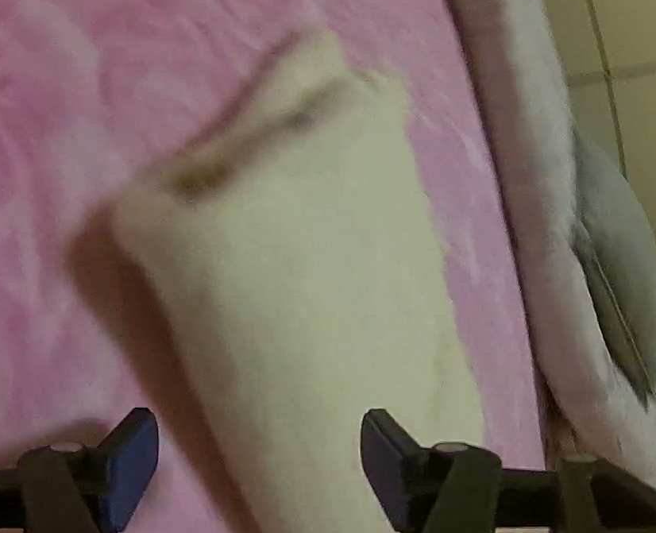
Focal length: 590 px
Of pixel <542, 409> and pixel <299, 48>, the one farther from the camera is pixel <542, 409>.
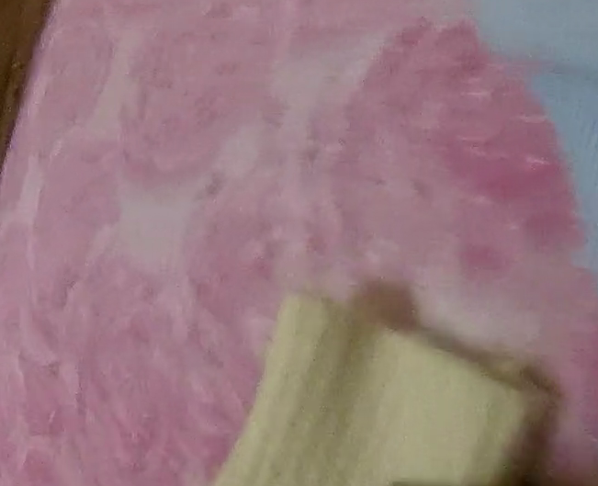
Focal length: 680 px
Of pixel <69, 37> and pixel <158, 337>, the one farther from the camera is pixel <69, 37>.
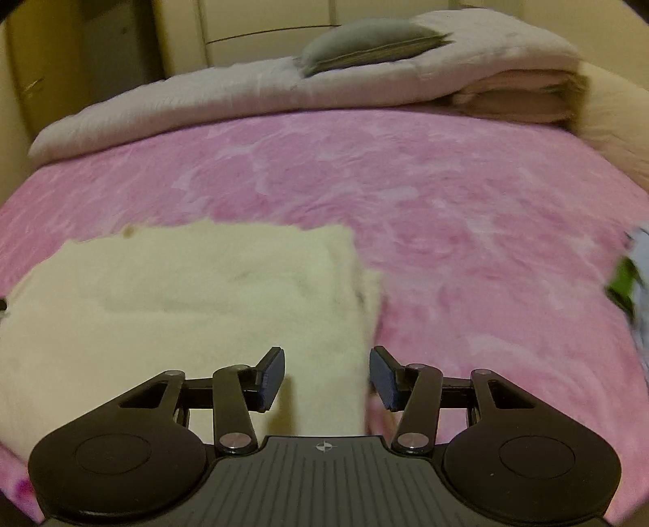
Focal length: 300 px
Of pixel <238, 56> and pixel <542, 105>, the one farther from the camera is pixel <238, 56>.
